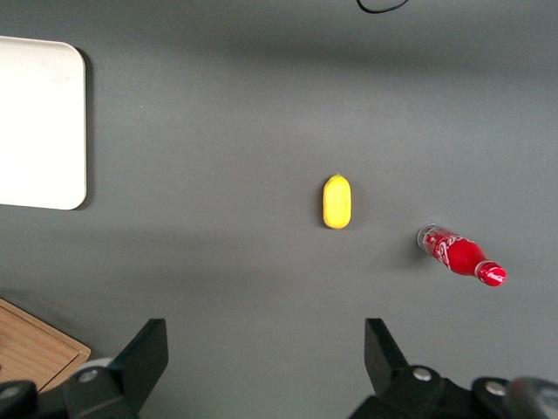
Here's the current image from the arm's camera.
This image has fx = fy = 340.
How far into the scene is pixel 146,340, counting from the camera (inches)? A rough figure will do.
5 inches from the camera.
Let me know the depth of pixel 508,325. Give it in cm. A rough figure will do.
61 centimetres.
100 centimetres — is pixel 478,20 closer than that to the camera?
Yes.
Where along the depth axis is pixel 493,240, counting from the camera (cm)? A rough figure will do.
That's 59 centimetres.
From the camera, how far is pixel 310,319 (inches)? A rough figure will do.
24 inches, roughly.
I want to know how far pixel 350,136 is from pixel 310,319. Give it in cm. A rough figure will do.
33 centimetres or so.
